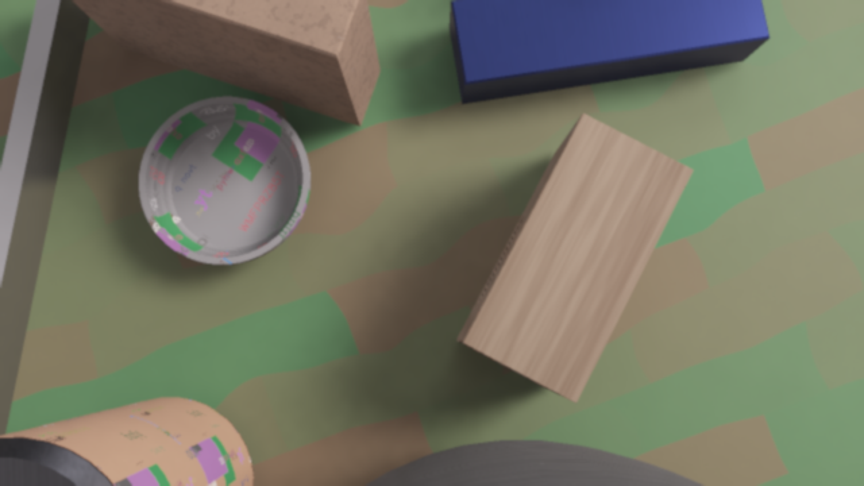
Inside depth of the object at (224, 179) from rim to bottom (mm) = 14
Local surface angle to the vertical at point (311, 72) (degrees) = 0
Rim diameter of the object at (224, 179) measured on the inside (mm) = 60
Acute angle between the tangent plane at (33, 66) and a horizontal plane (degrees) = 0
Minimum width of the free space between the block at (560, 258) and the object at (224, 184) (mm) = 75
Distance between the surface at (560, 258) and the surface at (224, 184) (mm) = 140
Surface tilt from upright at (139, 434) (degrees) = 0
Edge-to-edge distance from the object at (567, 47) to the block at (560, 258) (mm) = 26
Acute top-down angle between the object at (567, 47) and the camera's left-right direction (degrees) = 9
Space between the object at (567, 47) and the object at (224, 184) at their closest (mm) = 66
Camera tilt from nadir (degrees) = 7
